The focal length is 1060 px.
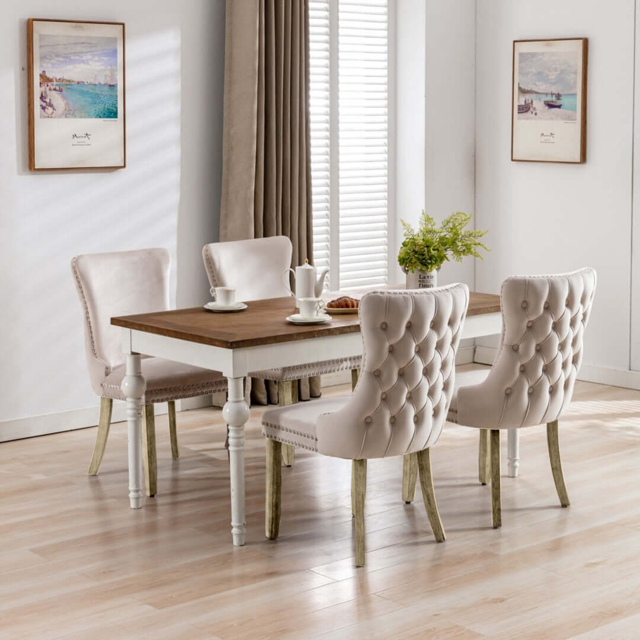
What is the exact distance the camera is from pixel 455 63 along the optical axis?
6.67 m

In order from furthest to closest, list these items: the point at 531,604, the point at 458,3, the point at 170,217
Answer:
the point at 458,3, the point at 170,217, the point at 531,604

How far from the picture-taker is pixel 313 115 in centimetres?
616

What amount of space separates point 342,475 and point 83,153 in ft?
6.64

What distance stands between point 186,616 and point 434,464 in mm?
1832

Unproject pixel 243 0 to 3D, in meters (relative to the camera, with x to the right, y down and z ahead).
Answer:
(-0.39, -1.64, 5.45)

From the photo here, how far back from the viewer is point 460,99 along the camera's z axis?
6734 millimetres

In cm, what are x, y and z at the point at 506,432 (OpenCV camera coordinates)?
(94, 56, 533)

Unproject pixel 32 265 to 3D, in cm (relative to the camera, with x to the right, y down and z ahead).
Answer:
(-137, -26, 506)

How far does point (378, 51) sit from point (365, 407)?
3.65m

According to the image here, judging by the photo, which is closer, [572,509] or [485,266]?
[572,509]

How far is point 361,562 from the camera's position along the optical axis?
3.50m

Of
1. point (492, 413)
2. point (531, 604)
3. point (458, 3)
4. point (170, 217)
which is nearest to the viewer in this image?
point (531, 604)

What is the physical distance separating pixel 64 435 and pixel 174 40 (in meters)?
2.08

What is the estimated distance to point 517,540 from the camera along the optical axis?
372cm

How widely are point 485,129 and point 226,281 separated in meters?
2.65

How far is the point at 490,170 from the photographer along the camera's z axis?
22.2 ft

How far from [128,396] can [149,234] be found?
1625 mm

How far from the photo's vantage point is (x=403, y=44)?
6.58 m

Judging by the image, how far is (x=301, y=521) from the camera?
3.96 m

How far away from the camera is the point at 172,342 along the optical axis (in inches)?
150

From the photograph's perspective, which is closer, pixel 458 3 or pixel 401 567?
pixel 401 567
